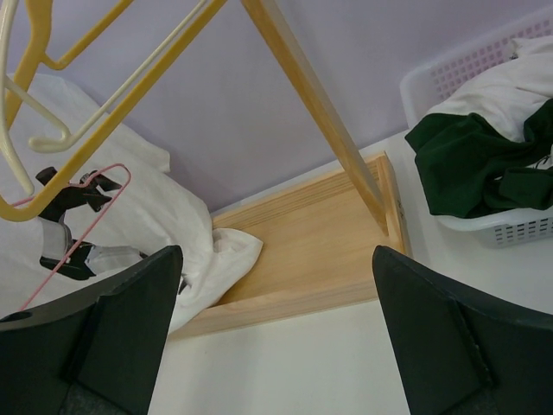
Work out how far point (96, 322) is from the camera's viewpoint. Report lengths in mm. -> 82 mm
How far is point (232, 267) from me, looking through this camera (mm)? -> 611 mm
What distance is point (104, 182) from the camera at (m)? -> 0.607 m
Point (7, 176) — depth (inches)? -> 19.4 in
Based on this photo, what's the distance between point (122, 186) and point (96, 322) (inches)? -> 23.6 in
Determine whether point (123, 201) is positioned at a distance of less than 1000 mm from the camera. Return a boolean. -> true
